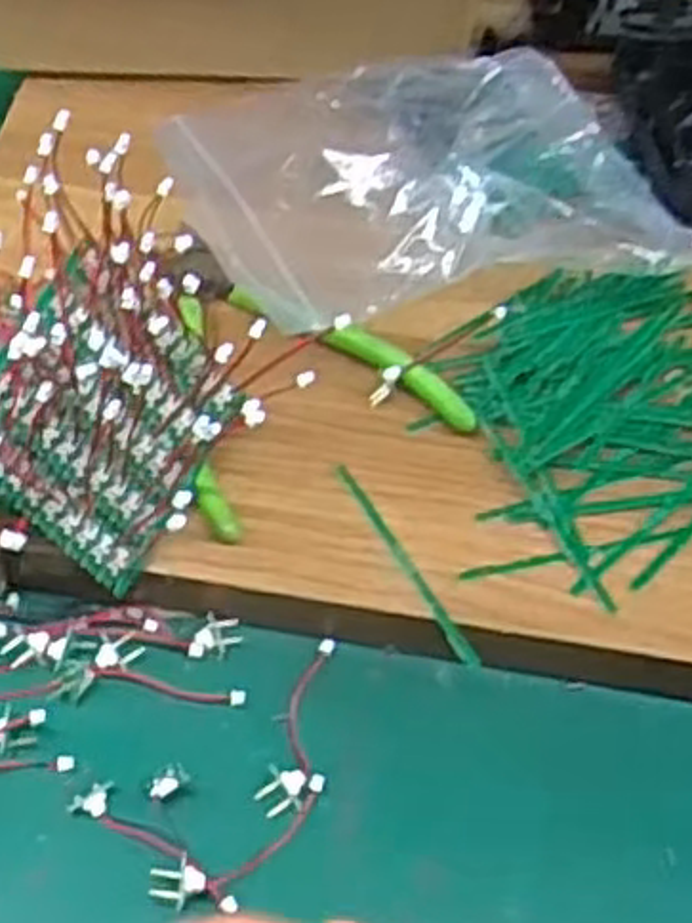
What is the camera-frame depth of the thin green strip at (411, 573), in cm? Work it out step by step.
Opposite edges: (339, 465), (473, 666)
Physical size parallel to the image plane ≈ 8.1 cm
Size in pixels = √((473 - 339)² + (666 - 465)²) = 242 px
Focal length ≈ 1250 px
Depth = focal length × physical size / size in pixels = 1250 × 8.1 / 242 = 41.8 cm
